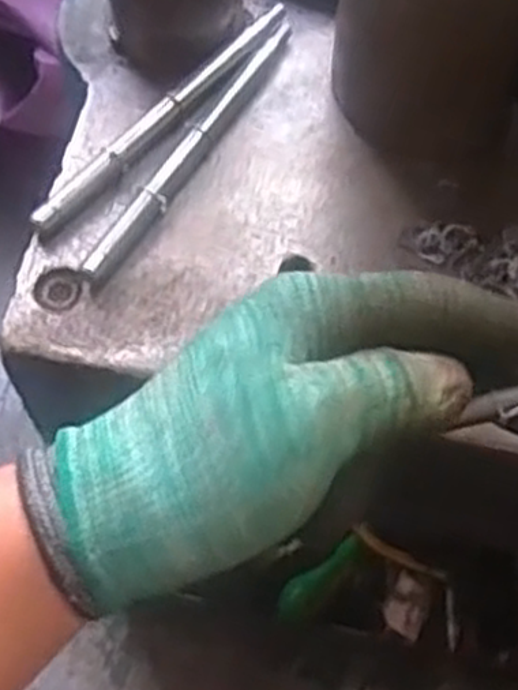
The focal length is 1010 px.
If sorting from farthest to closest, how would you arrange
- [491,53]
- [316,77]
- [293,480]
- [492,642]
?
[492,642] > [316,77] > [491,53] > [293,480]

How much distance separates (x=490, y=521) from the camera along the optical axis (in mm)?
773

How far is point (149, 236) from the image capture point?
44.7cm

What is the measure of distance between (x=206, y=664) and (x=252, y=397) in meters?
0.55

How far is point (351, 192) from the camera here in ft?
1.51

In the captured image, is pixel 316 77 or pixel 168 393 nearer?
pixel 168 393

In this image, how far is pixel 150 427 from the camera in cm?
29.0

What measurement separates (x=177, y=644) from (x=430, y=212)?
46.2 centimetres

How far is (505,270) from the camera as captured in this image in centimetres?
43.8

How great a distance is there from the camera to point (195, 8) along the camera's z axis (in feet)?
1.53

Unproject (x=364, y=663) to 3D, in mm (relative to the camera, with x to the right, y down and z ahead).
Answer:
(83, 248, 794)

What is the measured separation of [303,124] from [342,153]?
0.03 meters

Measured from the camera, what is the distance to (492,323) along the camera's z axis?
304 millimetres

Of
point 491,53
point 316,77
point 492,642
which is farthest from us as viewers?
point 492,642

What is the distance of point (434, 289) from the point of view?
306 mm

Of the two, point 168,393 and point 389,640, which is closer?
point 168,393

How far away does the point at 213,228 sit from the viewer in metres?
0.45

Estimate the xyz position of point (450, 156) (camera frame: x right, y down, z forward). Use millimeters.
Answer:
(88, -87, 464)

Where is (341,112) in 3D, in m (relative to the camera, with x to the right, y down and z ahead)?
(0.039, -0.110, 0.476)

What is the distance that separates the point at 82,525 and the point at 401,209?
0.769 feet

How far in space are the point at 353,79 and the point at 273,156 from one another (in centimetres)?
5.1

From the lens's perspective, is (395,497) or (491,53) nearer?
(491,53)

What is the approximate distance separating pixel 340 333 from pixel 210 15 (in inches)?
9.19
